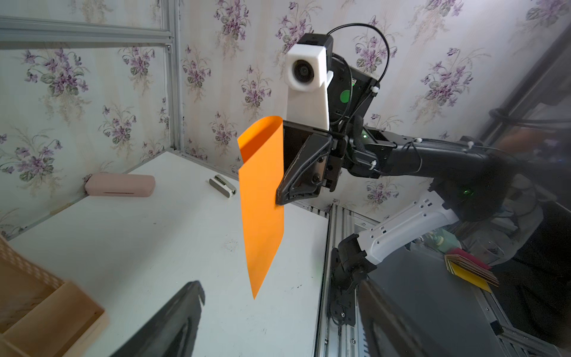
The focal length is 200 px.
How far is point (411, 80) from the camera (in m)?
0.58
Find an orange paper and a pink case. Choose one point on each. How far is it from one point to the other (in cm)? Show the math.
Orange paper: at (264, 236), depth ≈ 15.6 cm
Pink case: at (128, 185), depth ≈ 60.5 cm
Offset in the image plane ≈ 45.3 cm
Depth offset = 60.5 − 15.6 = 44.9 cm
Straight-line distance = √(offset in the image plane² + depth offset²) = √(45.3² + 44.9²) = 63.8 cm
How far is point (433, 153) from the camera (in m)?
0.30
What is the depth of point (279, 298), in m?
0.49
